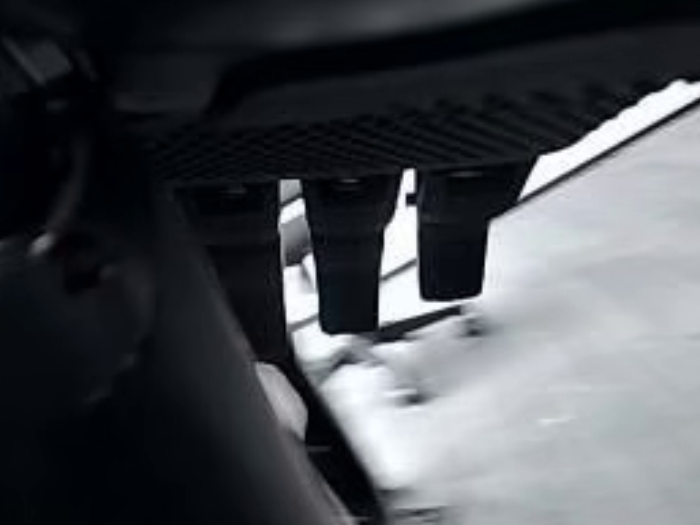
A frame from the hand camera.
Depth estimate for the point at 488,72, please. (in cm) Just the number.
6.6
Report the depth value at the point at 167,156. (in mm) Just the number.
73
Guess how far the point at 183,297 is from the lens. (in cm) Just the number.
6.8
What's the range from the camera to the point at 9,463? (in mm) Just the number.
59
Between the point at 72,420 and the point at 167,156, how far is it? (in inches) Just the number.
1.0
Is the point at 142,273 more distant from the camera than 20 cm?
nope
